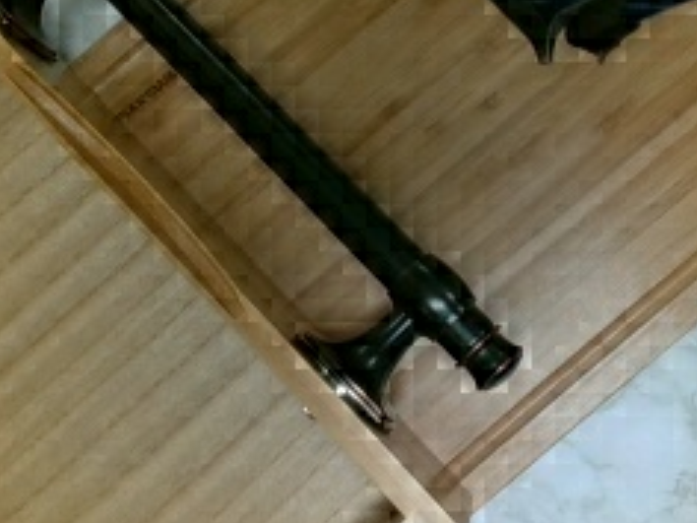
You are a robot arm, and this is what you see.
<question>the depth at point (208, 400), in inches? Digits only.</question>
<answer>17.0</answer>
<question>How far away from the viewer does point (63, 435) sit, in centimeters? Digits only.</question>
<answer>44.1</answer>
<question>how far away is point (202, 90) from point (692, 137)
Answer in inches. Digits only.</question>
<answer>8.8</answer>
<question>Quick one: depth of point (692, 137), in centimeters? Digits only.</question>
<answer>41.2</answer>
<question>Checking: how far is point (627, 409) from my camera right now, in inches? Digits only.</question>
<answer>16.4</answer>
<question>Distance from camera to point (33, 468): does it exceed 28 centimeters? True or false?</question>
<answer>True.</answer>
